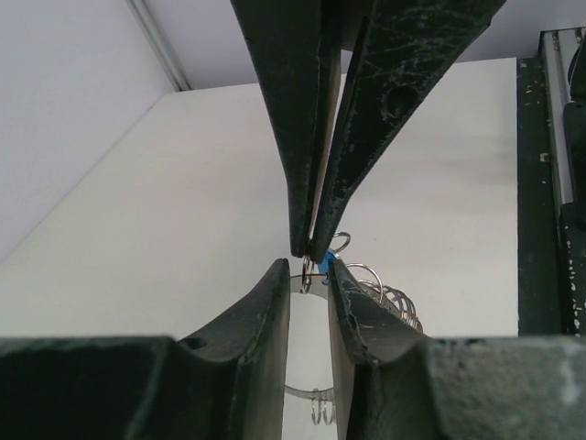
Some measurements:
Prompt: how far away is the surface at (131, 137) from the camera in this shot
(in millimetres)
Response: Maybe 781 millimetres.

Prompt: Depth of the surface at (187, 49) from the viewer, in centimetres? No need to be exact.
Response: Looks like 85 centimetres.

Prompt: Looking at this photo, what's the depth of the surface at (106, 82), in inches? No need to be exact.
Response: 30 inches or so.

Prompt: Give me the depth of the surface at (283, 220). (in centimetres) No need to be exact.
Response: Roughly 49 centimetres from the viewpoint.

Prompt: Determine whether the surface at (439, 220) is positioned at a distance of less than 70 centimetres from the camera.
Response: yes

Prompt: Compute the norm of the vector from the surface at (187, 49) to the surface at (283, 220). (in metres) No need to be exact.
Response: I'd say 0.56 metres.

